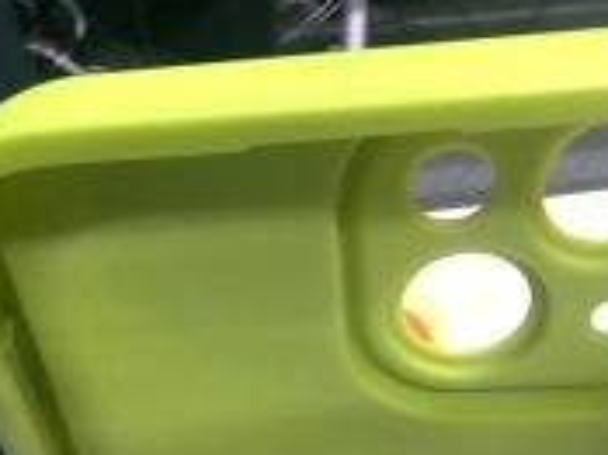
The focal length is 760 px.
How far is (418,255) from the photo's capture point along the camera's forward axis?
0.246 ft

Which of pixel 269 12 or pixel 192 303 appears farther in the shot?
pixel 269 12

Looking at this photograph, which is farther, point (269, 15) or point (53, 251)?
point (269, 15)

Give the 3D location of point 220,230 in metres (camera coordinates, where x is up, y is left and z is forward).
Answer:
(0.000, 0.008, 0.071)

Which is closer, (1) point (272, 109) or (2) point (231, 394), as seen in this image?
(1) point (272, 109)

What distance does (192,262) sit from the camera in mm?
73

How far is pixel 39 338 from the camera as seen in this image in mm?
77

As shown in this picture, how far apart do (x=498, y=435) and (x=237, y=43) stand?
138.1 cm

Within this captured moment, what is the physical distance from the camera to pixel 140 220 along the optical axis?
0.231ft

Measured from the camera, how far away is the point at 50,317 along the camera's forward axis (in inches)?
2.99

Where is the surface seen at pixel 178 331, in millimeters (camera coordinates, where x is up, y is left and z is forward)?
(-11, 13, 77)

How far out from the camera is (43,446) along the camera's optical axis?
3.01 inches

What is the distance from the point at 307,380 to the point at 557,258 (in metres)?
0.03

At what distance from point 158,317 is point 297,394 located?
0.055 ft

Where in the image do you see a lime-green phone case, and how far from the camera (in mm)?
(380, 373), 81 mm

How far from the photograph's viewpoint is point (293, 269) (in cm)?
7.3

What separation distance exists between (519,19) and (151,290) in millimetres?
2037

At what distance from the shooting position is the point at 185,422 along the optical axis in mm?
82
